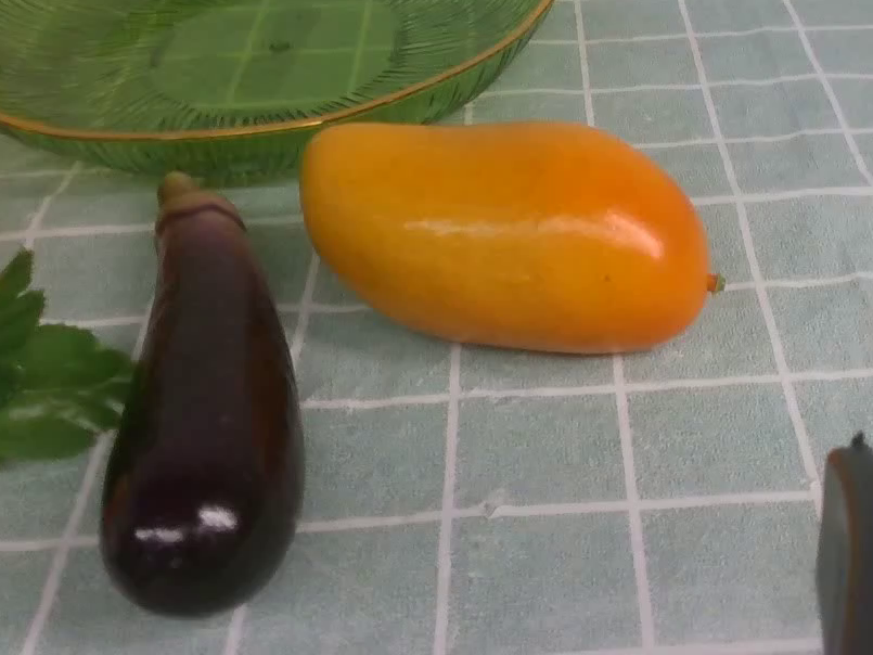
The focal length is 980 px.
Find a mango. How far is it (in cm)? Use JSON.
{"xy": [508, 233], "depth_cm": 25.5}
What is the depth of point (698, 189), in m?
0.348
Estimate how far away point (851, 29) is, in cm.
42.5
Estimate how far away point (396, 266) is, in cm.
26.3
